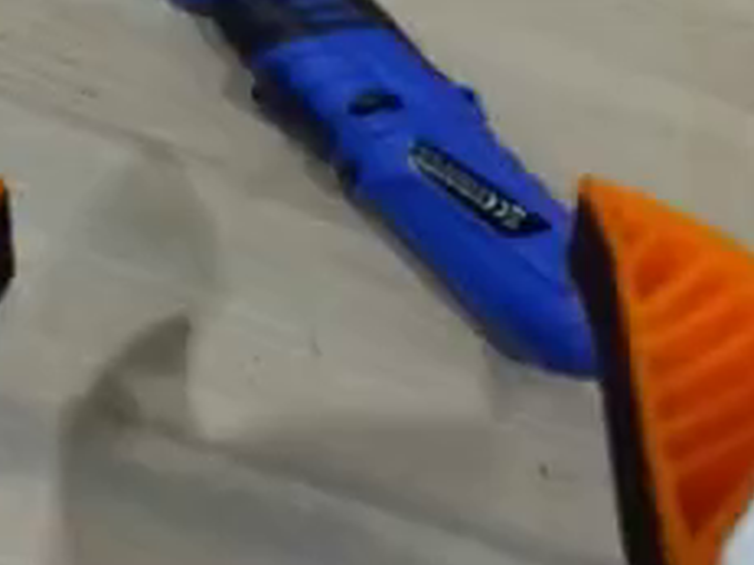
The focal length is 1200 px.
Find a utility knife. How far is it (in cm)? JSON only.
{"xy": [377, 129], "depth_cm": 38.8}
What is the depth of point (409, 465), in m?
0.408
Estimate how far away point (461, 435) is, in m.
0.411
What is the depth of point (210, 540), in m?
0.397
